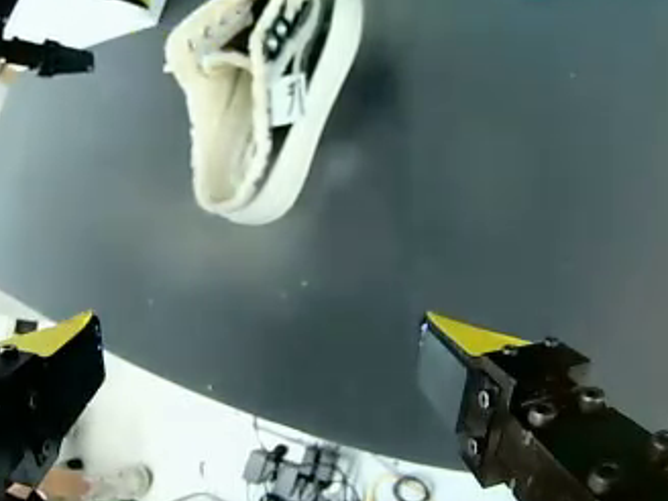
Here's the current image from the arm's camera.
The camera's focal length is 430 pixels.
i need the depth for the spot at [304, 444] 95 cm
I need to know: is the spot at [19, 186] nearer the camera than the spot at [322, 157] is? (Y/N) N
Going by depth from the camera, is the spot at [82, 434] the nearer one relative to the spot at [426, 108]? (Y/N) N
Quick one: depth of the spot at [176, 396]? 120 cm
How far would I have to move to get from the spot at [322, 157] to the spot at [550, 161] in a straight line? 17 cm
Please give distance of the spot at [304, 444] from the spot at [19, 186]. 81 cm
